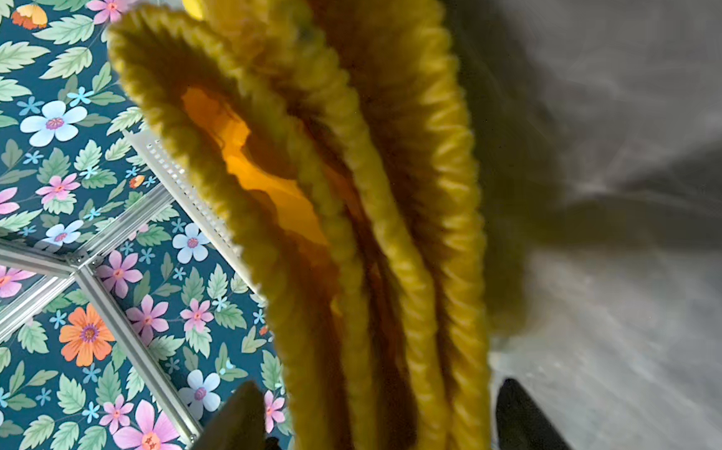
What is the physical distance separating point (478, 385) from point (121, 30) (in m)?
0.09

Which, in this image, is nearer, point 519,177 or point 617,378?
point 519,177

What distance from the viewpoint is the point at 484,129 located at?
8.7cm

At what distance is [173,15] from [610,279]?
0.10 meters

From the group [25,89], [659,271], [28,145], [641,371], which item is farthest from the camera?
[28,145]

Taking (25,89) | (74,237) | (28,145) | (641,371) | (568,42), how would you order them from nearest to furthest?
(568,42), (641,371), (25,89), (28,145), (74,237)

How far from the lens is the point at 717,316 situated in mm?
74

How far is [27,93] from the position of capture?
59.0 cm

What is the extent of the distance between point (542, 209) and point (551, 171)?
1.4cm

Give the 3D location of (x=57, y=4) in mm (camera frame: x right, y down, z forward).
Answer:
(-391, -269, 518)

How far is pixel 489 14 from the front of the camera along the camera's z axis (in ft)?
0.21

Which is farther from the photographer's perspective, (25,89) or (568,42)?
(25,89)

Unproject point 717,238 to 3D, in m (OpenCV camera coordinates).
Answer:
(0.053, 0.002, 0.061)

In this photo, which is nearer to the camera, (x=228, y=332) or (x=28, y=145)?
(x=28, y=145)

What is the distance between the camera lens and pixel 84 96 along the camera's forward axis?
2.161ft

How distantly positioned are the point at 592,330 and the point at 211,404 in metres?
0.96

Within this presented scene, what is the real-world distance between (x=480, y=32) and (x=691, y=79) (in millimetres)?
32

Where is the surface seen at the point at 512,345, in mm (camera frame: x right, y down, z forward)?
(65, 46, 185)

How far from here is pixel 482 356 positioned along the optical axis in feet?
0.26

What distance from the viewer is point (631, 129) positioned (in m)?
0.06

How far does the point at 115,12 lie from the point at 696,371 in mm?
720

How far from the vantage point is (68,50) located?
58.0 centimetres

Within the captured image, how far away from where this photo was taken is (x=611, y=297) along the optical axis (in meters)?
0.10
